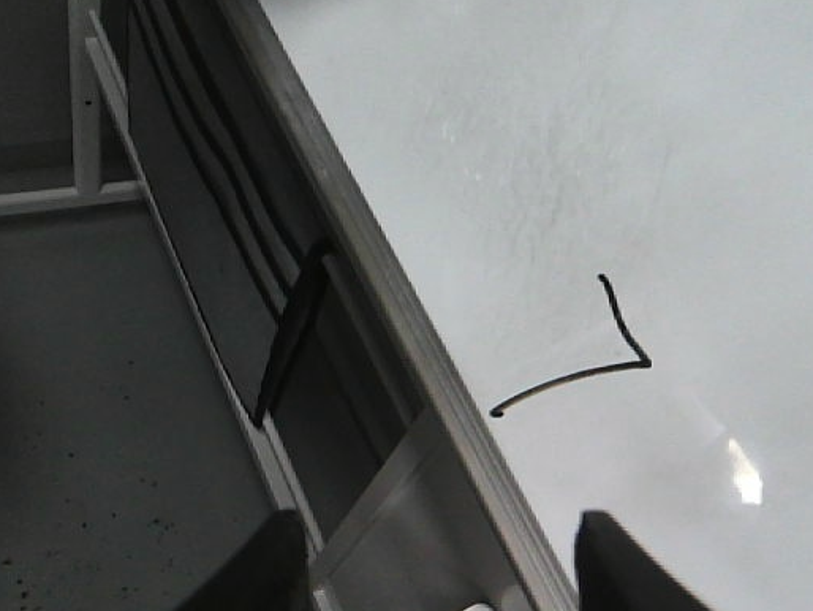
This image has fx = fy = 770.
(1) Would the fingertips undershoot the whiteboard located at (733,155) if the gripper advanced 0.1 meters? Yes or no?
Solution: Yes
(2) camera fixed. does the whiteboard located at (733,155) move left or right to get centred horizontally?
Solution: left
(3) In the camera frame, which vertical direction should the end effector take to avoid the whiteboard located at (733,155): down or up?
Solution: down
